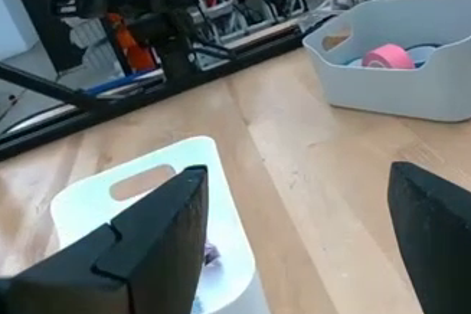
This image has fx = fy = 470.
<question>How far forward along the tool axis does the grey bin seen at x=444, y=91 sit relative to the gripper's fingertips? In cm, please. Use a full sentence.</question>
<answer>Along the tool axis, the grey bin seen at x=444, y=91 sits beyond the tool tip by 30.6cm.</answer>
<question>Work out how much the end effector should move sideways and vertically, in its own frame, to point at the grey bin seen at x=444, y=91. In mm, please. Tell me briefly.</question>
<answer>Go 165mm to the right and 83mm down.</answer>
